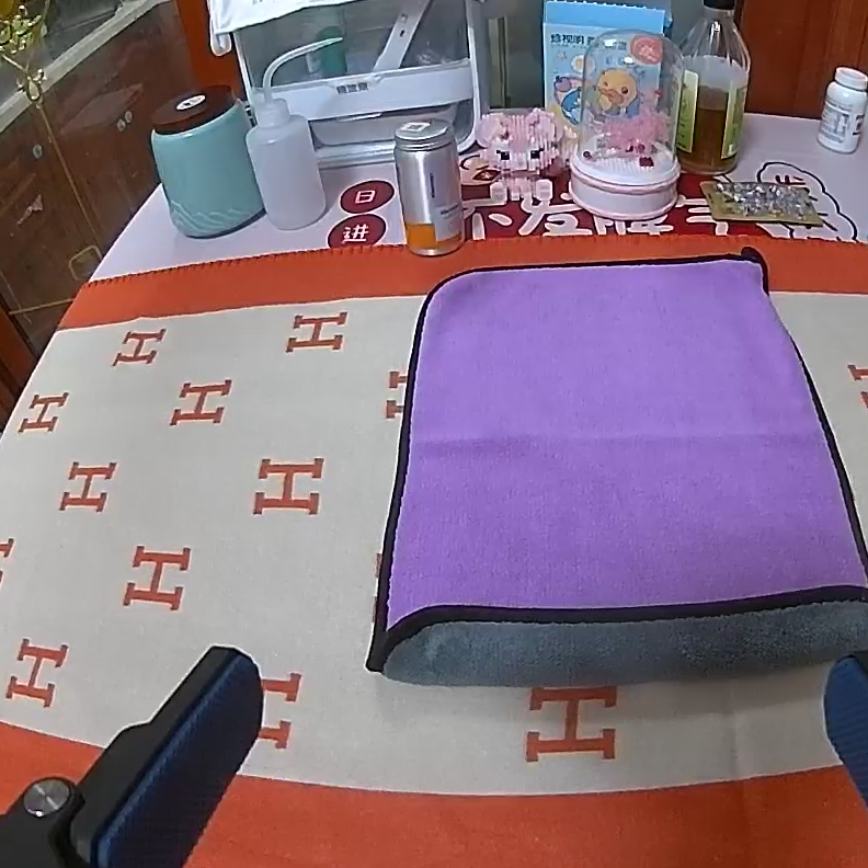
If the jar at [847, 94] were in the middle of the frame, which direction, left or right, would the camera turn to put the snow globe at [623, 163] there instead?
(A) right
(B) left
B
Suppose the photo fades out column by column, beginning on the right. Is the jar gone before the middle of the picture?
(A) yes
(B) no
A
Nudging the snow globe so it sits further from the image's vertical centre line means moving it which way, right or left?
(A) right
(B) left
A
